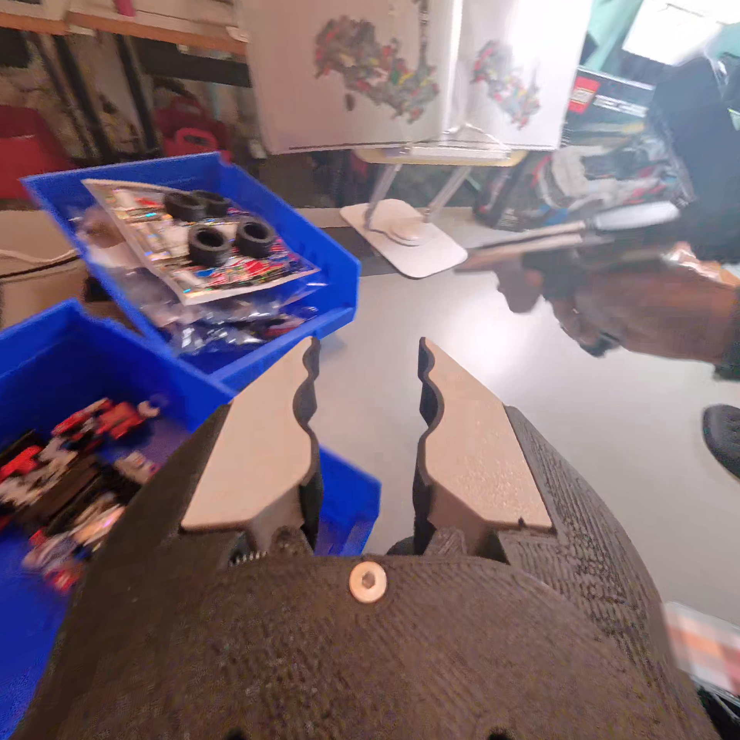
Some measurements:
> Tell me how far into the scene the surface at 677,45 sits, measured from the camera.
It's about 21.3 inches away.
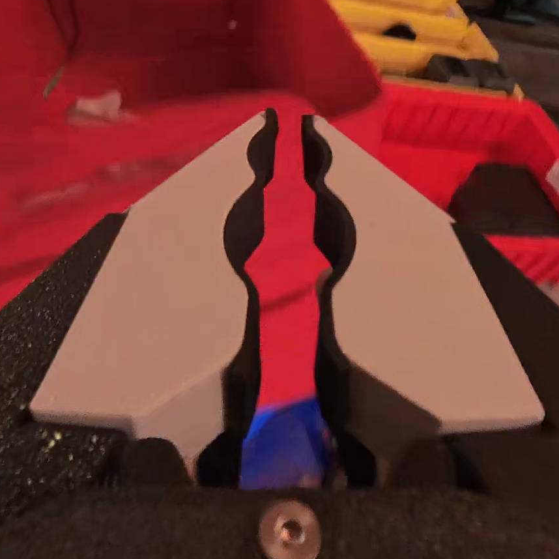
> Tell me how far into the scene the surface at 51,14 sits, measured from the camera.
It's about 21.8 inches away.
